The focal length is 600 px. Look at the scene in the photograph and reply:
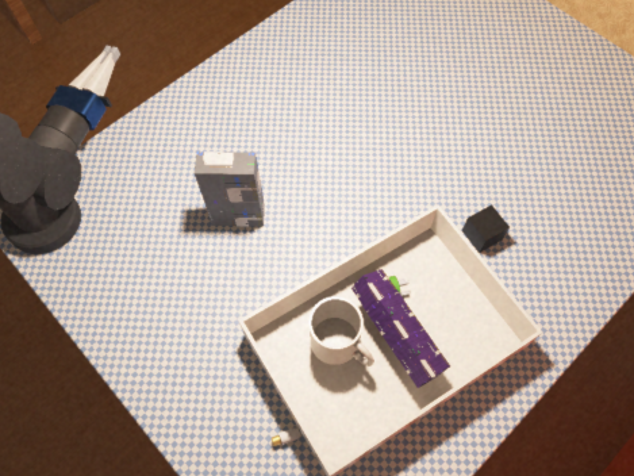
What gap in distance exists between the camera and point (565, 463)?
173.3 centimetres

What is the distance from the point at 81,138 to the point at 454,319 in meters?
0.71

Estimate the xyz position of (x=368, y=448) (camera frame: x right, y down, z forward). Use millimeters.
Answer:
(71, 292, 835)

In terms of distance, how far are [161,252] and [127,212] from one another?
0.345 feet

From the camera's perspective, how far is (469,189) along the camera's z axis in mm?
1101

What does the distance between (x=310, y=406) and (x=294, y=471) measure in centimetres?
9.7

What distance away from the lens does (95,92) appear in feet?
3.48

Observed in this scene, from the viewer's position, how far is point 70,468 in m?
1.74

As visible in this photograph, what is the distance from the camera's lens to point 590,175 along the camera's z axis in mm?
1113

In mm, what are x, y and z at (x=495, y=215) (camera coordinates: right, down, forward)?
(303, -38, 1020)

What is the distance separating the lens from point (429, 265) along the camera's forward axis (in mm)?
1033

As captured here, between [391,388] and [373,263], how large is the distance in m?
0.21

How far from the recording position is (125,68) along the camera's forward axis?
93.93 inches

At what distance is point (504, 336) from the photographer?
0.98 m

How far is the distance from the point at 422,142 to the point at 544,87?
0.941 feet

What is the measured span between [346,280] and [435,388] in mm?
227

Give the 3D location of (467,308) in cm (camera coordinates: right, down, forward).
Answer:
(24.9, 11.8, 99.8)

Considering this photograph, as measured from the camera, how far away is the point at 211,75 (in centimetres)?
122.4
